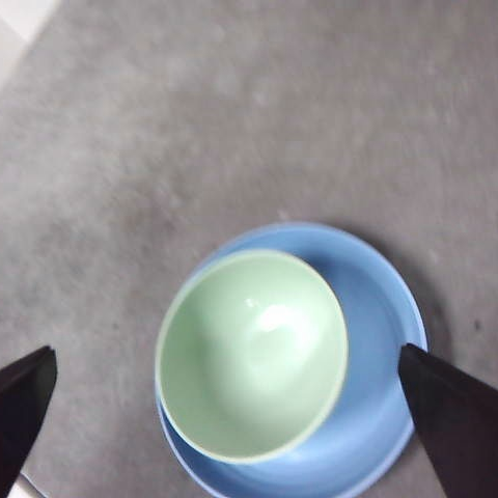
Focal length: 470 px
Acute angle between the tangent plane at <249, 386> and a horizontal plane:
12°
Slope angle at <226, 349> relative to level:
35°
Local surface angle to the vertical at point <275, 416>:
46°
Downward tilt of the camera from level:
54°
